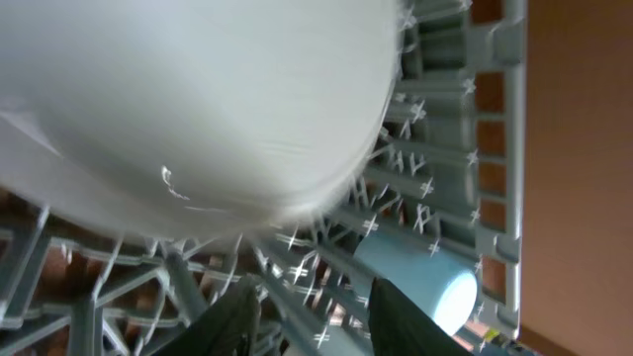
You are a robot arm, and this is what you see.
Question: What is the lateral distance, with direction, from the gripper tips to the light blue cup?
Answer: The lateral offset of the light blue cup from the gripper fingertips is 81 mm to the right.

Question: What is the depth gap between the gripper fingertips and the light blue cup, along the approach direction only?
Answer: The fingertips would draw level with the light blue cup after a forward move of 118 mm.

